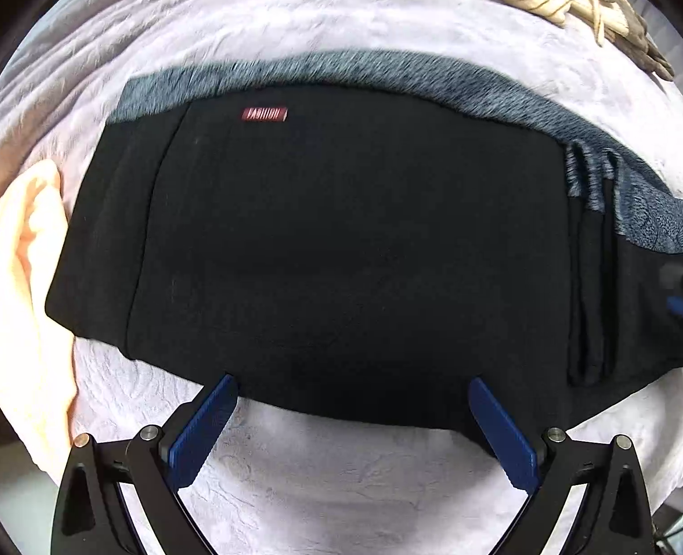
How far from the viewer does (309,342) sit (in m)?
0.120

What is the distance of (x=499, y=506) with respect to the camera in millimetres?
105

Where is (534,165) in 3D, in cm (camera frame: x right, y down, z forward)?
(11.5, -6.9, 12.7)

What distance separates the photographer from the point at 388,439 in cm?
11.7

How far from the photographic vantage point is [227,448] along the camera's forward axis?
12.1 cm

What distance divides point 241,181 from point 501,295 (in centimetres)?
14.2

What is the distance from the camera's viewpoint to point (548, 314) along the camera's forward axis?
11.4cm

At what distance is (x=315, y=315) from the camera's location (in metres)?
0.122

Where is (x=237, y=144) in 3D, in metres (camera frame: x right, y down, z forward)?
(-0.058, -0.075, 0.134)

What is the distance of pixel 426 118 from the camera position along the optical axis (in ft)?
0.438

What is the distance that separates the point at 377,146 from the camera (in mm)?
132

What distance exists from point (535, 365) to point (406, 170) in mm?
120

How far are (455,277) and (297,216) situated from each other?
0.079 meters

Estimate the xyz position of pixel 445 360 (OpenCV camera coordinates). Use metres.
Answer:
(0.047, 0.037, 0.115)

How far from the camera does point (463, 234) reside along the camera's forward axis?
0.125m

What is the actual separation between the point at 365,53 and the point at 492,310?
167 mm

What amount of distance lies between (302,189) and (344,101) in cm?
6.2

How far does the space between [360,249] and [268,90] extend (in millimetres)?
118
